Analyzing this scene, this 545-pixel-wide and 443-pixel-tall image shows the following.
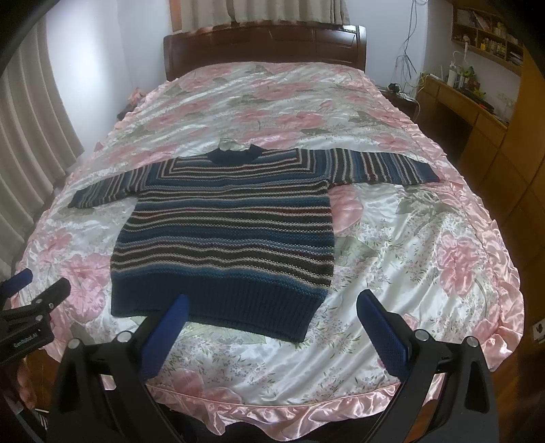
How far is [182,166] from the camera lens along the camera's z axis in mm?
600

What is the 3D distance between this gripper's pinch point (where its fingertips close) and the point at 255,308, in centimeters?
21.5

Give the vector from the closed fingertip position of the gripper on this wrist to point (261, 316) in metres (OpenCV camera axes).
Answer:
(-0.019, 0.098, 0.187)

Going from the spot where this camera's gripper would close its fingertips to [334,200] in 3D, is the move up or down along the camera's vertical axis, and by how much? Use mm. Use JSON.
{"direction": "up", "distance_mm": 108}

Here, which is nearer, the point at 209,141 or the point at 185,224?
the point at 185,224

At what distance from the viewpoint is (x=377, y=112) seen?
0.81m

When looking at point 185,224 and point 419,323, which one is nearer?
point 419,323

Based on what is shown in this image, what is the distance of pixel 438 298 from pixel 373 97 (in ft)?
3.96

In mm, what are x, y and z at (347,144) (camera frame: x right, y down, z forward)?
(248, -288, 615)

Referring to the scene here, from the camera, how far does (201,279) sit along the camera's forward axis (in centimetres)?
35.8

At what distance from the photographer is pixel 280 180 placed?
0.53 metres

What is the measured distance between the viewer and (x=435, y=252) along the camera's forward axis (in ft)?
1.12

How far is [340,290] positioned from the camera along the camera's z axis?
13.16 inches

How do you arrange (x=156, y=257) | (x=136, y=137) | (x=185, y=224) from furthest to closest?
(x=136, y=137)
(x=185, y=224)
(x=156, y=257)

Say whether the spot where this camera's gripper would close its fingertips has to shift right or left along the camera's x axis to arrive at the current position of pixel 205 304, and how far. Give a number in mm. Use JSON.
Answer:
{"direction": "left", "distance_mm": 115}

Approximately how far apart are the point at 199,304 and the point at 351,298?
258 mm

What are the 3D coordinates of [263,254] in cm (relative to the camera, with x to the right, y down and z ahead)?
(-1.6, 4.0, 38.1)

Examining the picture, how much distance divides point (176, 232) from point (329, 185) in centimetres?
37.5

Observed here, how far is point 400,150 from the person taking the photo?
58.8 centimetres

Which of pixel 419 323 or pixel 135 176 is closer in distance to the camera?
pixel 419 323

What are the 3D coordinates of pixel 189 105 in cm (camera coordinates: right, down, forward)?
(-46.3, -71.0, 94.6)

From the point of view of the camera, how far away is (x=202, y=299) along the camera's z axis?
1.101 ft

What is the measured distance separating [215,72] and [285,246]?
1439mm

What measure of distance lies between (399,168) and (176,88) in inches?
55.01

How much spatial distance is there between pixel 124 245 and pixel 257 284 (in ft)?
1.07

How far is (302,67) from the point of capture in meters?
1.16

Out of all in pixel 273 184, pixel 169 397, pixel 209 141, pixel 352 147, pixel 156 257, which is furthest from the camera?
pixel 209 141
